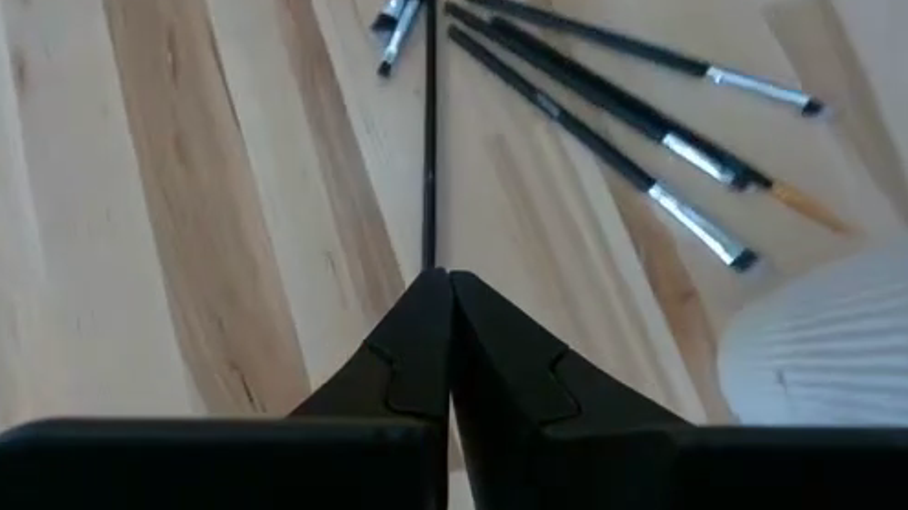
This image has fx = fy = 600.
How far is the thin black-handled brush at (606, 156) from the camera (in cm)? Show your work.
Actual span ~ 14.8 cm
Edge pixels: (449, 36), (751, 267)
Span in pixels = sqrt((751 - 449)**2 + (267 - 36)**2) = 380 px
Depth = focal length * actual span / span in pixels = 600 * 14.8 / 380 = 23.4 cm
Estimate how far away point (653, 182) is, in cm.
22.8
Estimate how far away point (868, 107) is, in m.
0.238
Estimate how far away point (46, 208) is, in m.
0.235
